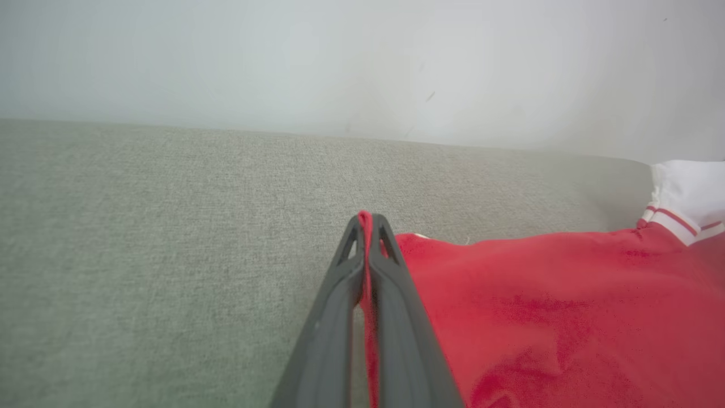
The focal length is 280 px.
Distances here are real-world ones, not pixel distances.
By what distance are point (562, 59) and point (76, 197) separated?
0.601 meters

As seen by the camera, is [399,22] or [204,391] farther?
[399,22]

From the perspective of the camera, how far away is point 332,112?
0.382 m

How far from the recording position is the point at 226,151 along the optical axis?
0.673ft

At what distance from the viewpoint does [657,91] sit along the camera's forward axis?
0.523 m

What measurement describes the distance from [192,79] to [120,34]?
7.3 cm

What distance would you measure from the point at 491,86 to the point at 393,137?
0.171 meters

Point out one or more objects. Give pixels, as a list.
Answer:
- garment (538, 317)

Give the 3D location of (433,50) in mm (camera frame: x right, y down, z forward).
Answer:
(95, -221, 360)

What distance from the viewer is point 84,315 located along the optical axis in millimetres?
101

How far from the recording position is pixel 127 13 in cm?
25.2

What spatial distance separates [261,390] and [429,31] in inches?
15.92

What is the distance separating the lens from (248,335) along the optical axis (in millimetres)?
113

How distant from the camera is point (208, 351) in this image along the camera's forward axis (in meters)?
0.104

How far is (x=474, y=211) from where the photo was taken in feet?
0.738

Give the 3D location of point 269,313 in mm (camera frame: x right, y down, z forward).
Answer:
(-41, 43, 121)

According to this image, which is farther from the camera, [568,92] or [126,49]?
[568,92]

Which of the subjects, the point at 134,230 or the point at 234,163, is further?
the point at 234,163
